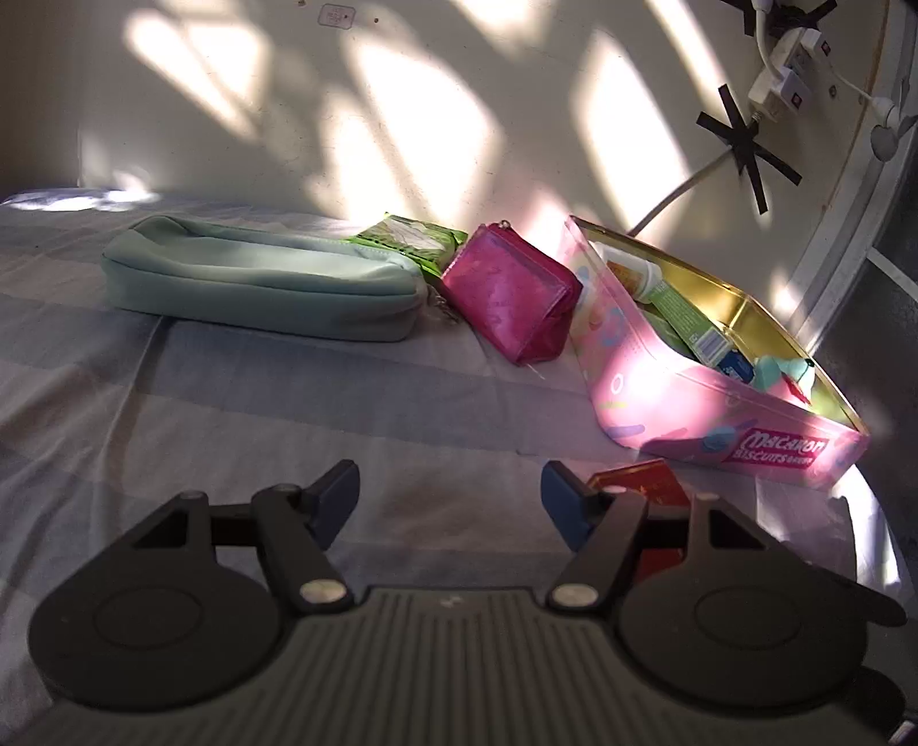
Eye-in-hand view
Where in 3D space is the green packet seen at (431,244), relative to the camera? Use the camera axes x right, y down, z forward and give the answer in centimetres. (-1.5, -11.0, 37.0)
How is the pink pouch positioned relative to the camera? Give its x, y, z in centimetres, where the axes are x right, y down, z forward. (4.1, -5.5, 29.2)
